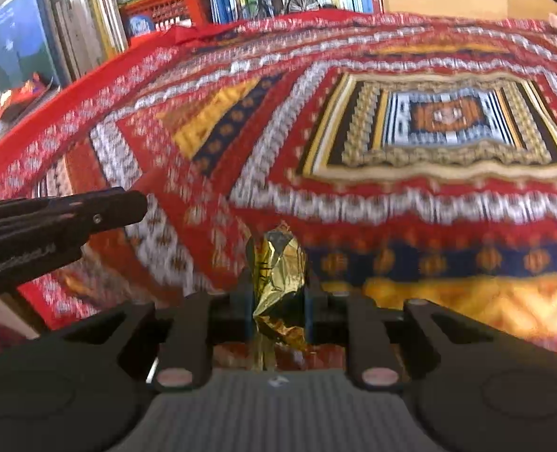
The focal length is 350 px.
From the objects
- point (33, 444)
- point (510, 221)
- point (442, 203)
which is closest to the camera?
point (33, 444)

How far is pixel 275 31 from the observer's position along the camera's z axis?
1.917 ft

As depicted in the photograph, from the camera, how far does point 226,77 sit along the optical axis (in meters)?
0.428

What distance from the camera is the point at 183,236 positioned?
0.231 metres

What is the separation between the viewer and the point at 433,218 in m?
0.196

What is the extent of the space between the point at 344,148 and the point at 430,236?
11.3cm

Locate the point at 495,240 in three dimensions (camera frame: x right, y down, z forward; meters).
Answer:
(0.123, 0.011, 0.172)

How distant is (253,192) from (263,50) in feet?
1.169

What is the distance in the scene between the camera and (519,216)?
0.179 m

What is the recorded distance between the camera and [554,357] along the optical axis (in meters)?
0.053

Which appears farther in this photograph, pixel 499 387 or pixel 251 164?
pixel 251 164

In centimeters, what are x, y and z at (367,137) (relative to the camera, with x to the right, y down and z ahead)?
(7.3, -7.1, 27.6)

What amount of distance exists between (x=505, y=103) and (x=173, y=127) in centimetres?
34.2

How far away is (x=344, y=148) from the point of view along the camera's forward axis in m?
0.270

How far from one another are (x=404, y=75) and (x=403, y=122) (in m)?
0.107

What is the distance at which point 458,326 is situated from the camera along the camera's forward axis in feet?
0.245

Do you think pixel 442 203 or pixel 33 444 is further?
pixel 442 203

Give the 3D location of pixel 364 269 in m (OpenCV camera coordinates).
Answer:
(0.046, 0.024, 0.185)

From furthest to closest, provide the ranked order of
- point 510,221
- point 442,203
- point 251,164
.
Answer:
point 251,164 > point 442,203 > point 510,221

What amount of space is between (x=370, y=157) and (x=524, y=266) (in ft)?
0.456

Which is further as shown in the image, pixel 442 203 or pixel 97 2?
pixel 97 2

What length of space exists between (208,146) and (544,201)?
0.274 m

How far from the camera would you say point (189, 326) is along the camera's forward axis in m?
0.076
